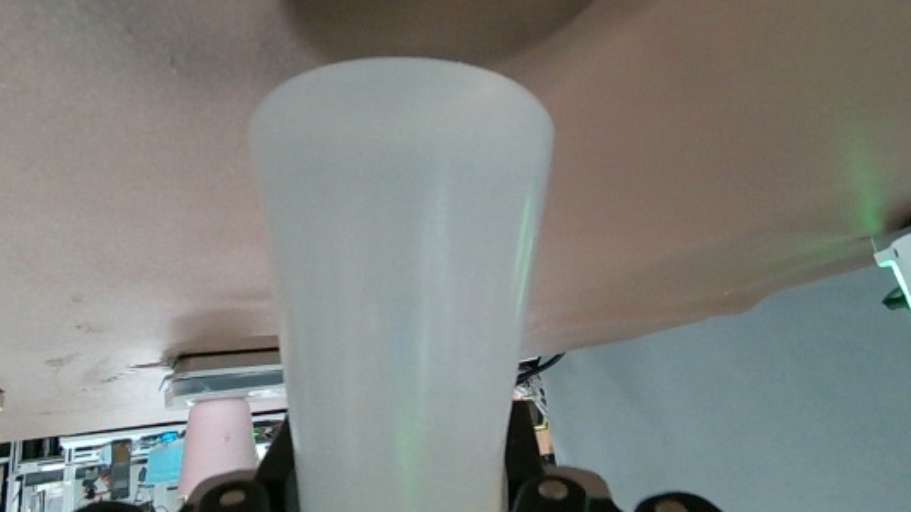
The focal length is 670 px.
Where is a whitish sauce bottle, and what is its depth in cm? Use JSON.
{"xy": [399, 290], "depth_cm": 12.1}
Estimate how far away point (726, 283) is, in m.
0.649
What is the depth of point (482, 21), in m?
0.160
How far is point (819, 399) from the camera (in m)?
1.353
